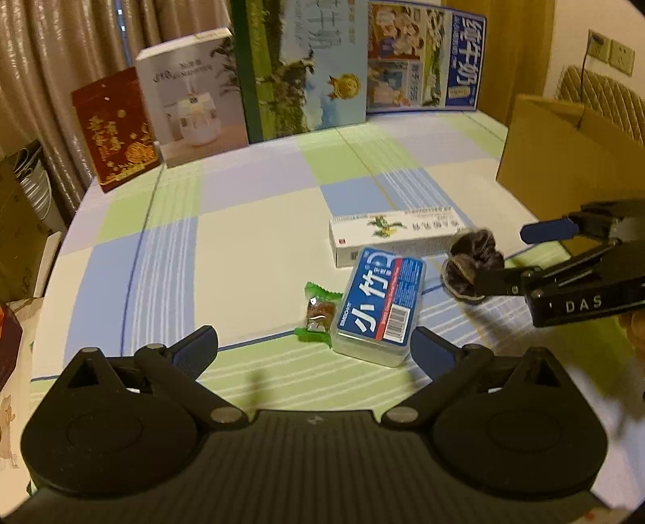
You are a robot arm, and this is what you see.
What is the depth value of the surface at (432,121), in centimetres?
49.1
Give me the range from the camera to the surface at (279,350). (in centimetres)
21.4
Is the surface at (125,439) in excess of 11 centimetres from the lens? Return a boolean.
False
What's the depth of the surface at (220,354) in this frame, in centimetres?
21.2
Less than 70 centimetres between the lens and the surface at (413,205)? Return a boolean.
True
